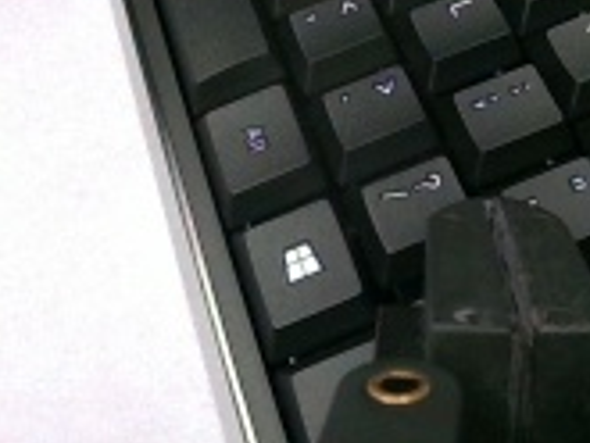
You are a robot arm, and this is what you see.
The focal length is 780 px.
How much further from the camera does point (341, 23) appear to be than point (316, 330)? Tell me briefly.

By about 2.0 centimeters.

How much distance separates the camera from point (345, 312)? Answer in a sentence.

The depth is 11.3 centimeters.

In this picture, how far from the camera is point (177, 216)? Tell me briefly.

Around 14.6 centimeters.

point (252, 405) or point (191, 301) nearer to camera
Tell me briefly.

Point (252, 405), I think.

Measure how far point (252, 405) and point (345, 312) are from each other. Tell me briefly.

Approximately 1.9 centimeters.

